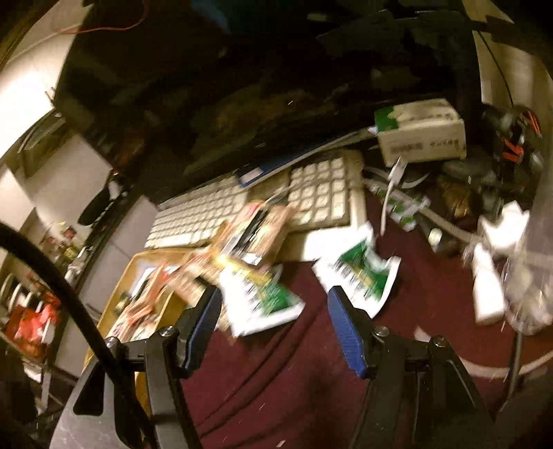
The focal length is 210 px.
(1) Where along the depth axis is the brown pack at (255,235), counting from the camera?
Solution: 20.0 centimeters, roughly.
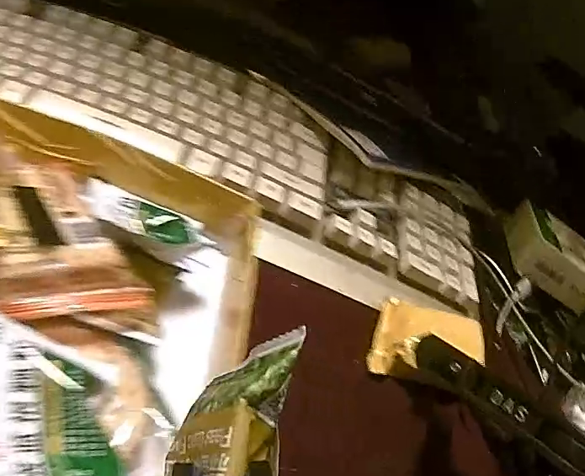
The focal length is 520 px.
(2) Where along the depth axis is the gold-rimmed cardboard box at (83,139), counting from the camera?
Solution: 26.9 centimeters, roughly.
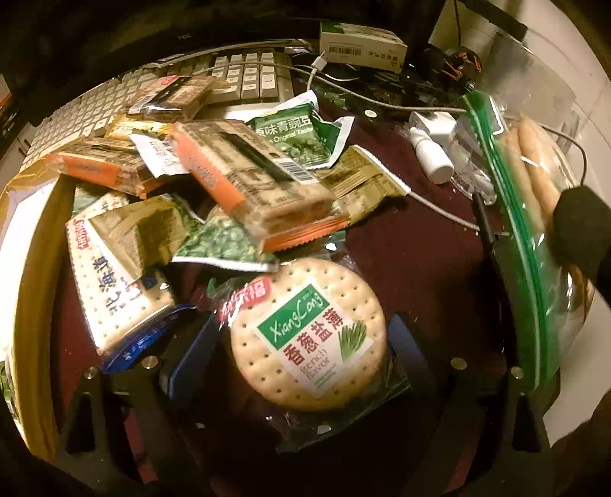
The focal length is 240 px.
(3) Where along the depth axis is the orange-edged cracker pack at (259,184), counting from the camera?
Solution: 10.9 centimeters, roughly.
